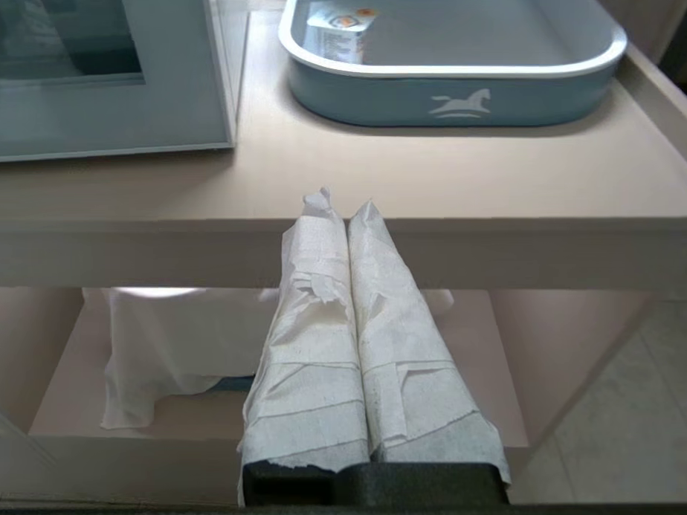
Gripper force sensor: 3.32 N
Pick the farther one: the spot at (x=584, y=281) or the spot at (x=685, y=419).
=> the spot at (x=685, y=419)
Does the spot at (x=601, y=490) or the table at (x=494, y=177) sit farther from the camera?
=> the spot at (x=601, y=490)
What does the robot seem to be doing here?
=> Reaching toward a piece of furniture
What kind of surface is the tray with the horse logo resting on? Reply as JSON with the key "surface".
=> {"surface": "pale beige furniture top"}
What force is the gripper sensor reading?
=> 3.32 N
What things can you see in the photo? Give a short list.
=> Blue-grey tray, framed panel, white cloth, taped gripper fingers, furniture with a lower shelf
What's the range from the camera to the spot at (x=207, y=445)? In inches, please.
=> about 30.4 in
